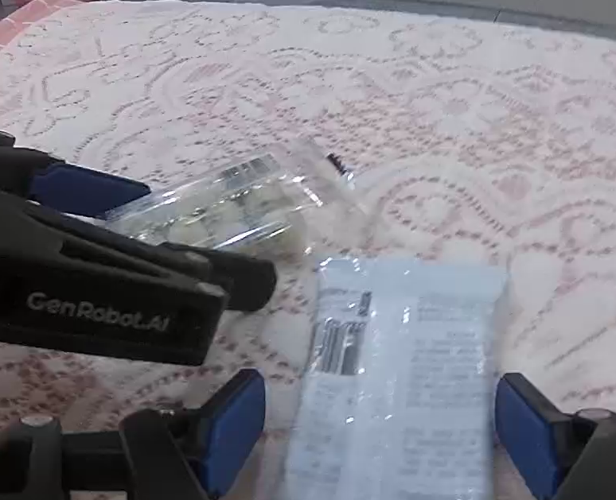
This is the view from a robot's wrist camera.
Is point (330, 45) further away from the camera than point (339, 122)? Return a boolean.
True

How do point (372, 96) and point (614, 148) compare, which is closer to the camera?
Point (614, 148).

How far does point (530, 195) lie from the point of view of this shot? Roughly is fine.
About 230 millimeters.

Distance, point (530, 195) to point (614, 148)? Roughly is fine.
About 61 millimeters.

Find the distance between point (372, 96) and point (329, 225). Roughly is fine.
About 109 millimeters.

Which object lies further away from the lens, point (329, 225) or point (263, 279)?
Point (329, 225).

Quick check: how far is point (339, 122) from point (263, 279)? Roughly is fine.
About 131 millimeters.

